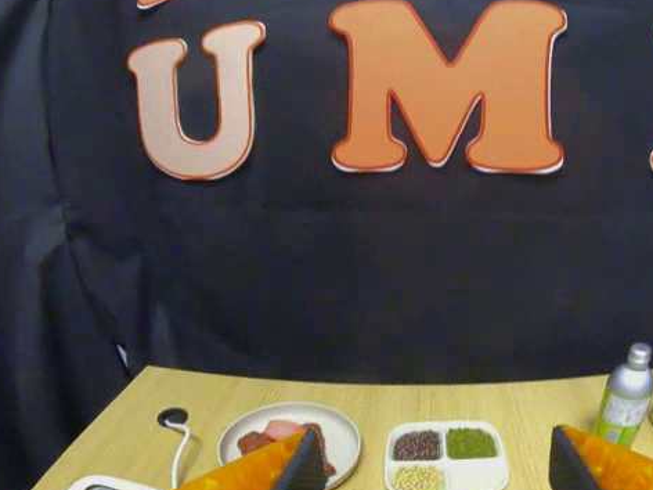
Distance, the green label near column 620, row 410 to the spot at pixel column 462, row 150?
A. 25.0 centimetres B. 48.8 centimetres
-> B
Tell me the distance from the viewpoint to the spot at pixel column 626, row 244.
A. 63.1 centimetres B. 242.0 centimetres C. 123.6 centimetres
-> A
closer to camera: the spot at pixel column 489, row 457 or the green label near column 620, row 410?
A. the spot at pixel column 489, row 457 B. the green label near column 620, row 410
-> B
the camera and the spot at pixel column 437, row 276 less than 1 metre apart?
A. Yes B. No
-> A
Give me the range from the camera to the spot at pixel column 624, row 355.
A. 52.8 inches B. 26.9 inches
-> B
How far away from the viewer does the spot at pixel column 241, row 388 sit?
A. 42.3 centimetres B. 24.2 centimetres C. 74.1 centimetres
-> C
